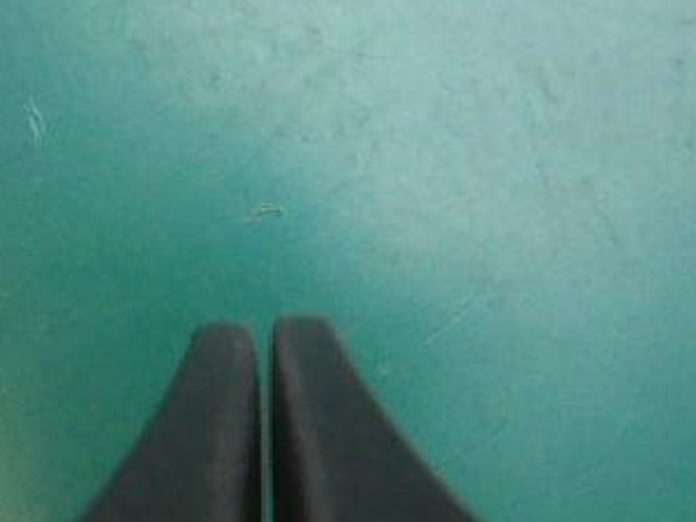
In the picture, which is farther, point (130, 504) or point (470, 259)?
point (470, 259)

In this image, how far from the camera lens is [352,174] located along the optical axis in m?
0.241

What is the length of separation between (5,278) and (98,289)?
1.9 centimetres

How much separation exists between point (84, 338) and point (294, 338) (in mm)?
135

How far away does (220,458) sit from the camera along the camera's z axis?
0.091 meters

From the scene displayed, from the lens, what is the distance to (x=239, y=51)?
23.7cm

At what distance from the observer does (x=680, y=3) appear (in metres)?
0.244

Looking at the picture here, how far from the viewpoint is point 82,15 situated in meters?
0.234

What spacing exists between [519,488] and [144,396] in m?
0.079

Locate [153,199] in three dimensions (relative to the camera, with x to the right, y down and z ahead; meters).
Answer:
(-0.041, -0.013, 0.238)

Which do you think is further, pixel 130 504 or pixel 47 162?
pixel 47 162

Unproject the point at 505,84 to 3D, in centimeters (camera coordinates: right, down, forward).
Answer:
(3.3, -3.7, 24.2)

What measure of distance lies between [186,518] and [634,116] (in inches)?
7.24

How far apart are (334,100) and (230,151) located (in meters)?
0.024

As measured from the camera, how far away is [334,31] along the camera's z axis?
0.238 meters

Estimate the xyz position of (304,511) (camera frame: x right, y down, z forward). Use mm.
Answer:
(-3, 18, 89)

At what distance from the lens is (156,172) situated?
0.779 ft

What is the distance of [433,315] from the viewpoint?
24.4 centimetres

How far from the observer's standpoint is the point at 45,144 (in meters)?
0.235

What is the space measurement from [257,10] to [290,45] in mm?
10

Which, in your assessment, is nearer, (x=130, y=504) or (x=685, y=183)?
(x=130, y=504)
